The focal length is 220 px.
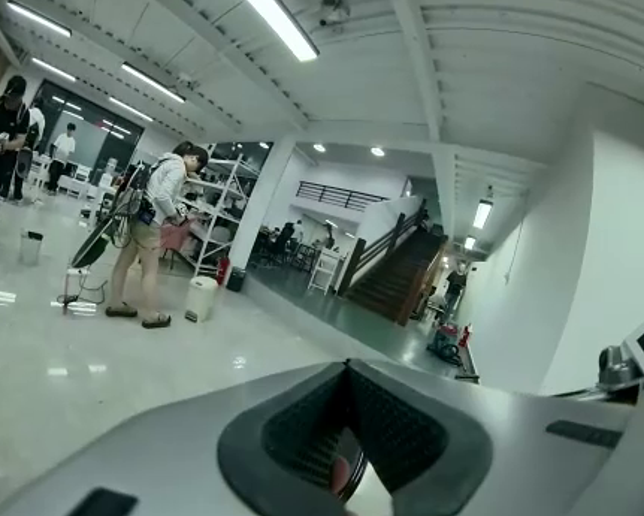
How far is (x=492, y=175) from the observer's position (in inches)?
96.83

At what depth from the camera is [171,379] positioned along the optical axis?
121.0cm

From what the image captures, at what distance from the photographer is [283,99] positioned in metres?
2.63

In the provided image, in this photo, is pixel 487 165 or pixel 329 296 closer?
pixel 487 165

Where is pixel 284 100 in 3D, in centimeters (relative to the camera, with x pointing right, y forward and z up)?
(-53.6, 265.9, 208.1)

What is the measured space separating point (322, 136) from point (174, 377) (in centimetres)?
313.8

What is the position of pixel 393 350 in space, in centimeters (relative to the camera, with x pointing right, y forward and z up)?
(80.3, 242.1, -106.9)

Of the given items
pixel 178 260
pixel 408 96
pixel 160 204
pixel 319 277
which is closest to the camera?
pixel 160 204

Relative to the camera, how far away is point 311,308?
2.96 m

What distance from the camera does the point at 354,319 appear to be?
10.515 ft

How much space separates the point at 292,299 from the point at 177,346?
5.366ft

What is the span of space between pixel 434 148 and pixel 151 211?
108.06 inches

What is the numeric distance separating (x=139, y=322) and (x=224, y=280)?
1.69 m

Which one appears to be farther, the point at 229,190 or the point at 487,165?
the point at 229,190

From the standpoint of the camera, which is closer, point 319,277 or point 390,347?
point 390,347

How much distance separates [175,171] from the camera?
1398mm

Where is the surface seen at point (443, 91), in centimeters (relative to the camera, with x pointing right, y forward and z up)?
(107.8, 161.1, 152.7)

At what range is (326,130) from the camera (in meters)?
2.93

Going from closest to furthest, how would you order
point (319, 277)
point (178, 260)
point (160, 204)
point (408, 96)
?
1. point (160, 204)
2. point (408, 96)
3. point (178, 260)
4. point (319, 277)

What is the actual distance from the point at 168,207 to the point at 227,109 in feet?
10.24

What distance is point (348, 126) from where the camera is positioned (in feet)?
9.02

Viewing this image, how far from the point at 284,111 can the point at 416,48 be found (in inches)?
80.36

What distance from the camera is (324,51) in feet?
5.56
